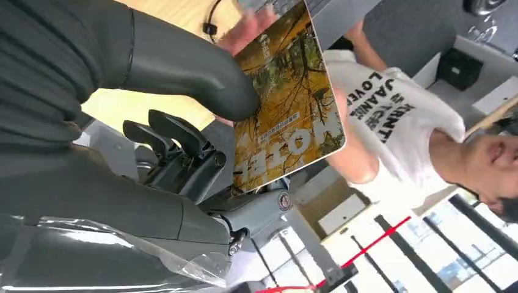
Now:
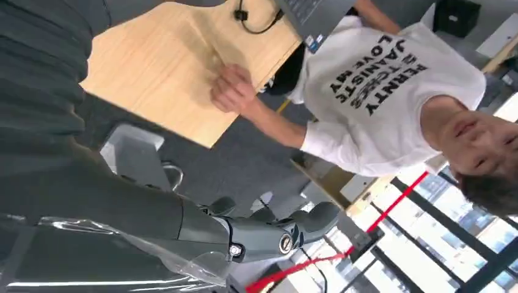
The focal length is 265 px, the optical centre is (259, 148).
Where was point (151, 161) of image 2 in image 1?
[128, 158]
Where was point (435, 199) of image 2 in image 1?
[419, 244]
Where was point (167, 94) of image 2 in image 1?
[119, 95]
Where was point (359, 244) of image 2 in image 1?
[331, 278]
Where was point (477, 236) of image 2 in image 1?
[455, 290]
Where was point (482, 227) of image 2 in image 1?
[462, 281]
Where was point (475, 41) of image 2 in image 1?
[474, 96]
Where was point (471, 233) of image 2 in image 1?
[448, 286]
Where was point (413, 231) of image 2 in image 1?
[390, 273]
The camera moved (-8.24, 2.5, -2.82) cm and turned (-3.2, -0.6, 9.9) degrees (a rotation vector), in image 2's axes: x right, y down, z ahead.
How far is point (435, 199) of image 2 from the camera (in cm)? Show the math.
Match in image 1: (419, 244)
Lens distortion: small
With the camera's turn undone = (419, 244) rotated by (3.2, 0.6, -9.9) degrees = (433, 200)
Shift in x = 433 - 435 = -2 px, too small to triangulate
Estimated depth ≈ 393.7 cm
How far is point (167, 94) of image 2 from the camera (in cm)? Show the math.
Match in image 1: (119, 95)
Lens distortion: small
With the camera's turn undone = (119, 95) rotated by (3.2, 0.6, -9.9) degrees = (113, 105)
Shift in x = 113 - 167 = -54 px
Pixels from centre = 113 - 259 = -146 px
Depth = (focal length * move right - pixels from centre * move ahead) / shift = (265 * (-8.24) - (-146) * (-2.82)) / (-54) = (-2183.6 - 411.72) / (-54) = -2595.32 / (-54) = 48.1 cm
